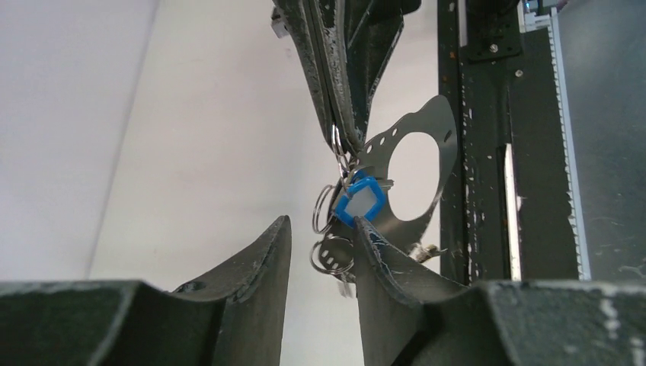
Q: The gripper tips — how far from the blue tag seen at <362, 202>, in centimeters?
A: 2.2 cm
